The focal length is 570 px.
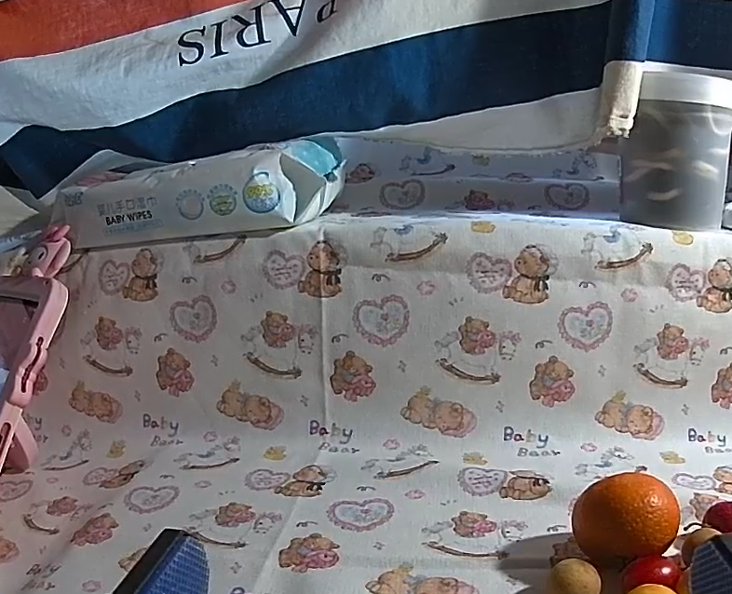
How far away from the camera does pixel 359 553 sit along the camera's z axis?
0.260 metres

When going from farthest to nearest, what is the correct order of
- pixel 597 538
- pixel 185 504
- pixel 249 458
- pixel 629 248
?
pixel 249 458 > pixel 629 248 > pixel 185 504 > pixel 597 538

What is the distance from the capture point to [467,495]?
0.306 metres

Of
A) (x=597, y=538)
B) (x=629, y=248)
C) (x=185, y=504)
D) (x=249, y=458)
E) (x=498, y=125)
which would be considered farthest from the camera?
(x=498, y=125)

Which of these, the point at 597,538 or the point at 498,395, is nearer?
the point at 597,538

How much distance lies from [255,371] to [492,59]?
27.3 centimetres

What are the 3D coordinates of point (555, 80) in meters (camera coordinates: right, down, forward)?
(0.131, -0.160, 0.377)

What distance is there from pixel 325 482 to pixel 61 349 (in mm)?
240

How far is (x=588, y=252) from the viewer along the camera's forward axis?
1.119 feet

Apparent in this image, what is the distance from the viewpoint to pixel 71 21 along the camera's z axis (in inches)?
13.99

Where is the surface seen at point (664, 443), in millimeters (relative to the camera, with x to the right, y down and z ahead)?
(204, 98, 344)

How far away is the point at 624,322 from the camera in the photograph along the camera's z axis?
0.346 metres

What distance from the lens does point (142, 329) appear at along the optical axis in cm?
39.6

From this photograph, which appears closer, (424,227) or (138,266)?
(424,227)

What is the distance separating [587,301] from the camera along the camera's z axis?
0.348m

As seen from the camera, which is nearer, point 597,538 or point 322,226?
point 597,538

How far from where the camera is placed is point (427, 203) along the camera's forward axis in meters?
0.454

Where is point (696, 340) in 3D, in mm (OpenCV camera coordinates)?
(221, 25, 338)

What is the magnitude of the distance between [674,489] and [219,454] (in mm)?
295

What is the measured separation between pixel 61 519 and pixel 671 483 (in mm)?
379

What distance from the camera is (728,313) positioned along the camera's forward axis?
33.2 cm

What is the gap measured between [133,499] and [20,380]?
0.340 feet

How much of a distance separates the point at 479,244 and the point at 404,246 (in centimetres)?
4.7
